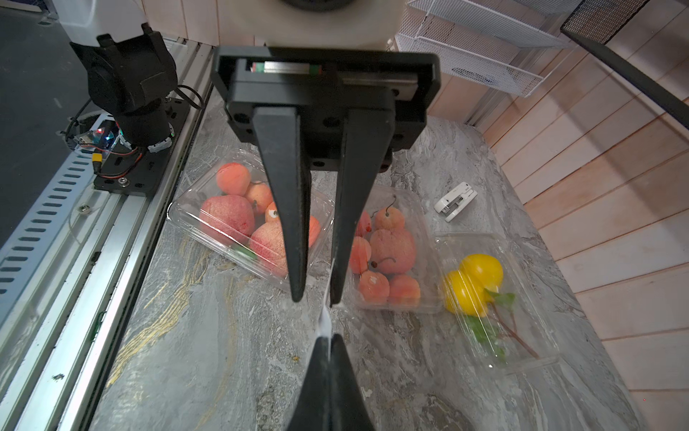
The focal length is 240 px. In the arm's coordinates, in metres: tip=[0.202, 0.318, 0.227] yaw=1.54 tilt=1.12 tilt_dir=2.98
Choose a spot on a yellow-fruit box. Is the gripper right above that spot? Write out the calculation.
Yellow-fruit box: pixel (481, 287)
Spot straight below the gripper: (278, 385)
Error right in the picture ≈ 0.261 m
Error up in the picture ≈ 0.107 m
Picture right, in the arm's axes = (cos(yaw), sin(yaw)) = (cos(1.54), sin(1.54)) = (0.031, 1.000)
Picture up, in the arm's axes = (-sin(yaw), cos(yaw)) = (-1.000, 0.031)
Move = error right · picture right + error up · picture up = 0.261 · (0.031, 1.000) + 0.107 · (-1.000, 0.031) = (-0.099, 0.264) m
Target = tip + move = (0.202, 0.318) + (-0.099, 0.264) = (0.103, 0.582) m
Length of the move = √((-0.099)² + 0.264²) = 0.282 m
Lined up (within 0.02 m)? 0.282 ≥ 0.02, so no
